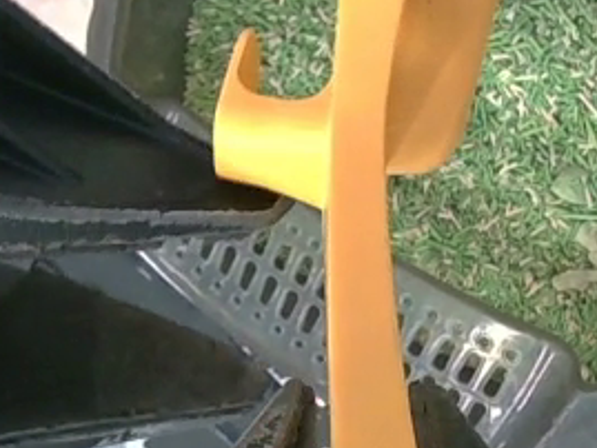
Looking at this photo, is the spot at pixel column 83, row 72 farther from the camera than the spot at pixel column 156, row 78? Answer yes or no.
no
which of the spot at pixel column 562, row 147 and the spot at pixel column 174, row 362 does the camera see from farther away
spot at pixel column 562, row 147
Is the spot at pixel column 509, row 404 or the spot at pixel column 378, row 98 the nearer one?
spot at pixel column 378, row 98
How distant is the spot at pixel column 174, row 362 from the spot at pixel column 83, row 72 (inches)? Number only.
2.5
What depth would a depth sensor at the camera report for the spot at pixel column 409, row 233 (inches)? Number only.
13.8
